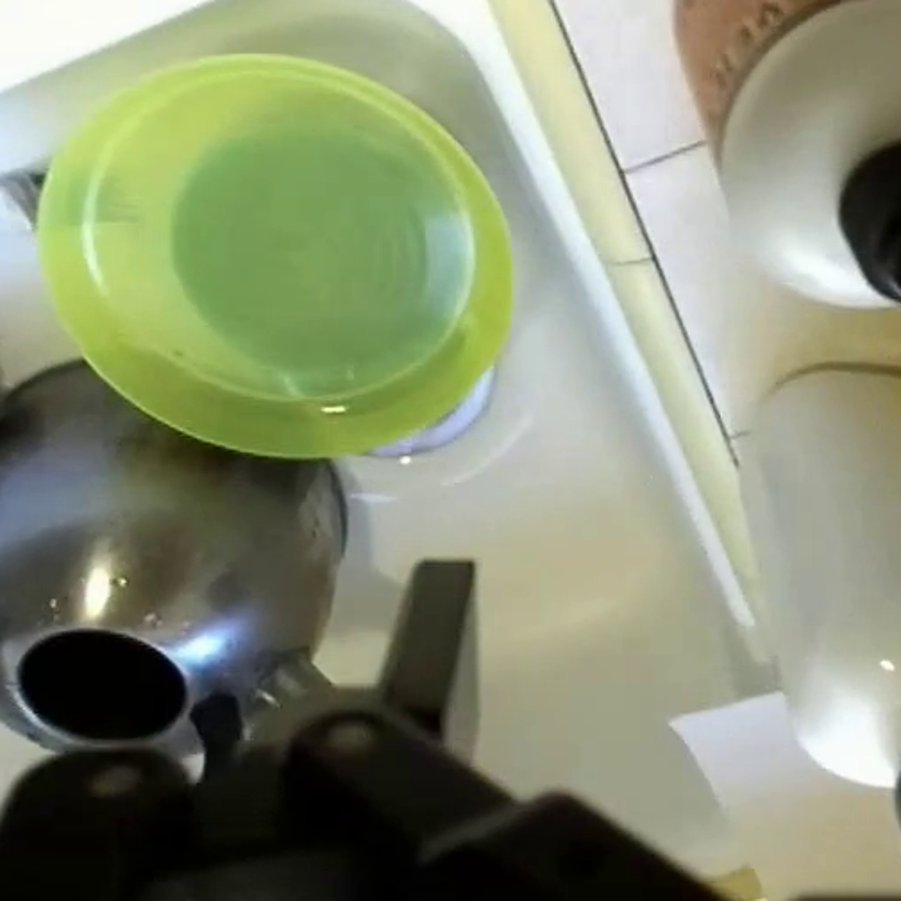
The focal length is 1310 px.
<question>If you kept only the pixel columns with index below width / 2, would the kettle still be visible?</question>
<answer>Yes</answer>
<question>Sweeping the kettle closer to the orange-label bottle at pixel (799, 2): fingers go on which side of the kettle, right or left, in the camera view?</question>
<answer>Left</answer>
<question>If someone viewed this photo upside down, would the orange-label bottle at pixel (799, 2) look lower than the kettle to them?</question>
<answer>Yes</answer>
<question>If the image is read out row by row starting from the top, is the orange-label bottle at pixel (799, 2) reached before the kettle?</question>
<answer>Yes</answer>
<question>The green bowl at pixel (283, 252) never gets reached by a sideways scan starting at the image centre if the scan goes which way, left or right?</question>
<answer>Right</answer>
